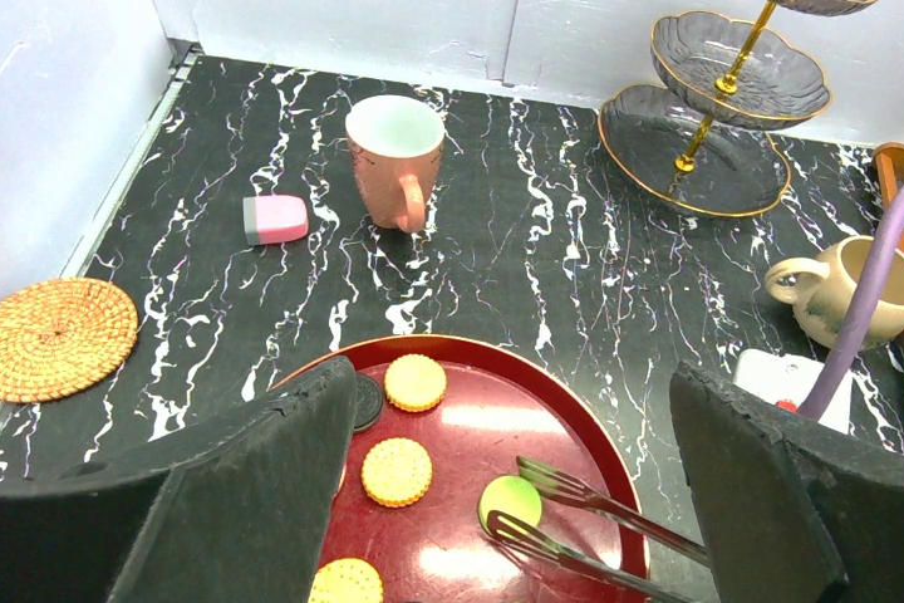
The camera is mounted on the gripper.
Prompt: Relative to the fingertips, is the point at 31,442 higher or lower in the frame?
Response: In the frame, the point at 31,442 appears lower than the fingertips.

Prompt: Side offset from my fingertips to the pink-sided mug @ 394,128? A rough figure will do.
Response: 4 inches left or so.

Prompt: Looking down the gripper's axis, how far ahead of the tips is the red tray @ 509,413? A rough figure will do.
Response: Roughly 5 inches.

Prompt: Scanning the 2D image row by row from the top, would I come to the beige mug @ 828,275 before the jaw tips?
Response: Yes.

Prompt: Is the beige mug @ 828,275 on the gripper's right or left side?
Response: Going by the photo, right.

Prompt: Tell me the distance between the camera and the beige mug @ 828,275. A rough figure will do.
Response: Close to 19 inches.

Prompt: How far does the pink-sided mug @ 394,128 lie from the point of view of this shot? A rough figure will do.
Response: 18 inches or so.

